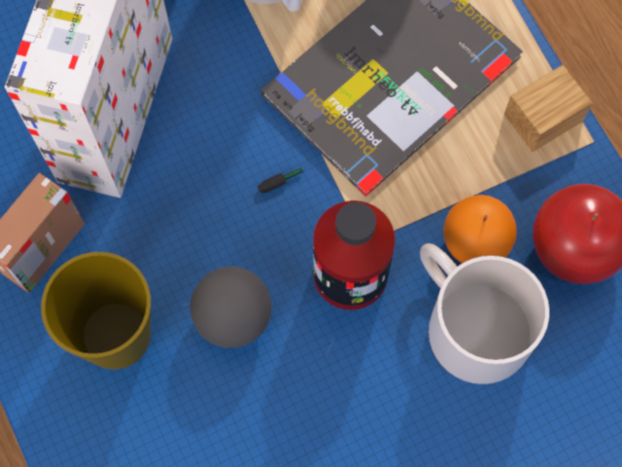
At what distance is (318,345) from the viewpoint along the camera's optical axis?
39.93 inches

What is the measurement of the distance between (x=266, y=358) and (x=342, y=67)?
27.1 cm

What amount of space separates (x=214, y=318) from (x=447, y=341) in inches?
7.27

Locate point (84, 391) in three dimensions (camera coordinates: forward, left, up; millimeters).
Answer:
(1002, 188, -131)

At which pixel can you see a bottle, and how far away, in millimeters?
(352, 254), 920 millimeters

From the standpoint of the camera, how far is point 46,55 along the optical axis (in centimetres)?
88.6

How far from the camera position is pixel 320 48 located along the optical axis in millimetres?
1090

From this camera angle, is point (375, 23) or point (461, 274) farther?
point (375, 23)

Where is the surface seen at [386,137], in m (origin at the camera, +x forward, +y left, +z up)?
(1.062, -0.066, 0.084)

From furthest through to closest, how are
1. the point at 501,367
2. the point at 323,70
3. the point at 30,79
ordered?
the point at 323,70 > the point at 501,367 > the point at 30,79

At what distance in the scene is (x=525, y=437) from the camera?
38.95 inches

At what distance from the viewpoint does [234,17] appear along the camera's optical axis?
1114 millimetres

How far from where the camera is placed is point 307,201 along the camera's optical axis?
105.6 centimetres

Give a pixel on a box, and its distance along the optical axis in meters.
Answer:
[89, 85], 0.885 meters

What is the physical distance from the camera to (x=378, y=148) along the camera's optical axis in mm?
1059

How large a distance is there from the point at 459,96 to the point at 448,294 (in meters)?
0.183

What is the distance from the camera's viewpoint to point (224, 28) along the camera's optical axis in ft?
3.642

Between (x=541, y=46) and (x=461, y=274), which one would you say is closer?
(x=461, y=274)

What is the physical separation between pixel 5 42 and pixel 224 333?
1.178 ft
